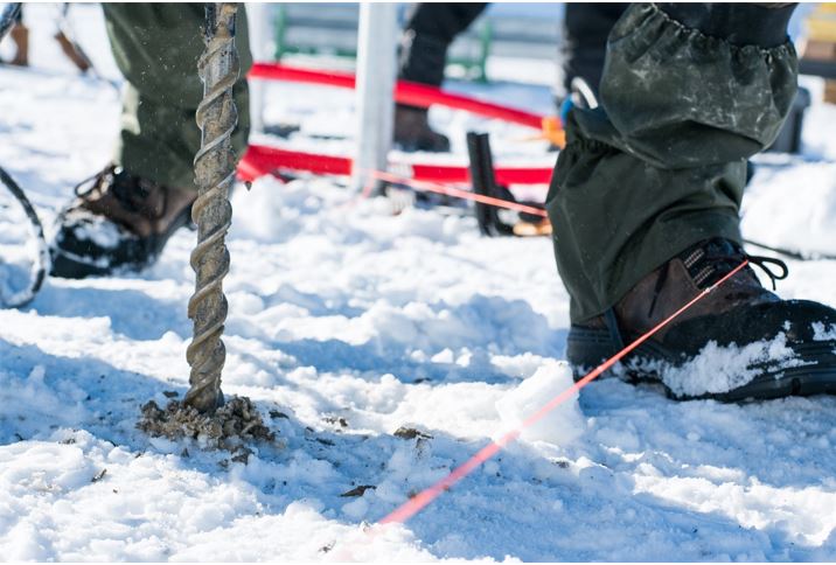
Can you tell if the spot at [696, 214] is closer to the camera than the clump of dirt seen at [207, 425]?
no
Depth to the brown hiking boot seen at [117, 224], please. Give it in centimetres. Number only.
222.3
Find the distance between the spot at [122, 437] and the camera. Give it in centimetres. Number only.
160.4
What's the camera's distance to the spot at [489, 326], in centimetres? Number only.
213.7
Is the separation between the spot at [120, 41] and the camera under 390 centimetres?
yes
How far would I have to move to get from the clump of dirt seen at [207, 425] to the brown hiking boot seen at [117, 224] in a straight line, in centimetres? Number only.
69.7
